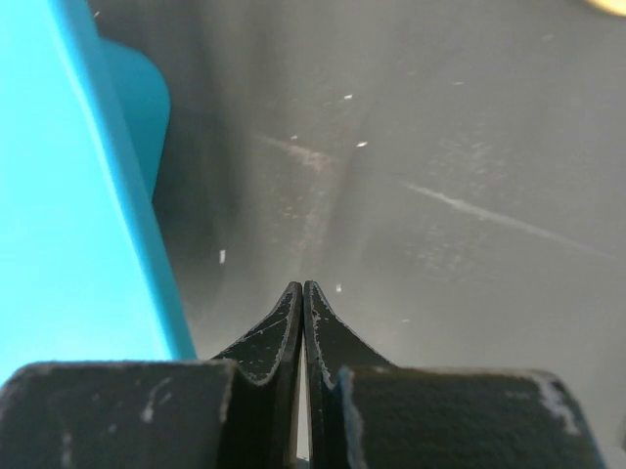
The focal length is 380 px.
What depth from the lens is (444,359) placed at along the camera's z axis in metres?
0.20

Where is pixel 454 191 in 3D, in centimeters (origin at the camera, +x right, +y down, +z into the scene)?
(6.2, -2.1, 16.8)

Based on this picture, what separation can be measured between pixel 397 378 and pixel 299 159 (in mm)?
150

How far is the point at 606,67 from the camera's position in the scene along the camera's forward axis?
14.4 cm

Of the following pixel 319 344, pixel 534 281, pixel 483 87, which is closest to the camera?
pixel 319 344

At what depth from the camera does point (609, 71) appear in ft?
0.47

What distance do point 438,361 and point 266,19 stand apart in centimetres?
18.1

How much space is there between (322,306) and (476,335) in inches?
4.45

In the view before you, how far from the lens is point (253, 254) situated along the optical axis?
19.4 centimetres

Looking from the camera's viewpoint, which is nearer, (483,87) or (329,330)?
(329,330)

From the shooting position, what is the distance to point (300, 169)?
17.6 cm

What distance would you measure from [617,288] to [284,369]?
0.18 meters

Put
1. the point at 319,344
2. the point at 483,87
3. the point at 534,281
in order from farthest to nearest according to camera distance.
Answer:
the point at 534,281
the point at 483,87
the point at 319,344

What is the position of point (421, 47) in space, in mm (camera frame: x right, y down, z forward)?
(43, -76, 151)

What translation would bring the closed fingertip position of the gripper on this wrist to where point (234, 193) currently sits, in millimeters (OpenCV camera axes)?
(-34, -41, 36)

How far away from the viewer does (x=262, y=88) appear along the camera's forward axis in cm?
16.6

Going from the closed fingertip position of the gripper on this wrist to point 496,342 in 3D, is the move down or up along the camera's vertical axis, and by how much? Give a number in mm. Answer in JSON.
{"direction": "down", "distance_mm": 32}

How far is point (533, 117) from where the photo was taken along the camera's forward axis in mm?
153

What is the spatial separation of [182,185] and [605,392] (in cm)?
23.6

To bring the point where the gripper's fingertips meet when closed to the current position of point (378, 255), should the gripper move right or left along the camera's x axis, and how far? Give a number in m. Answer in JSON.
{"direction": "right", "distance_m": 0.035}

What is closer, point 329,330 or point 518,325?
point 329,330

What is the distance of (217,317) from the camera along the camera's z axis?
21.1 centimetres

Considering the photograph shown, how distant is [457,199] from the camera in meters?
0.17

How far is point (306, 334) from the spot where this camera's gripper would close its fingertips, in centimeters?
5.4

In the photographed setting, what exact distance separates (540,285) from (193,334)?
0.597 feet

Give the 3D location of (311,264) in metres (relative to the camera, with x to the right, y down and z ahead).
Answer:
(-0.001, 0.013, 0.191)
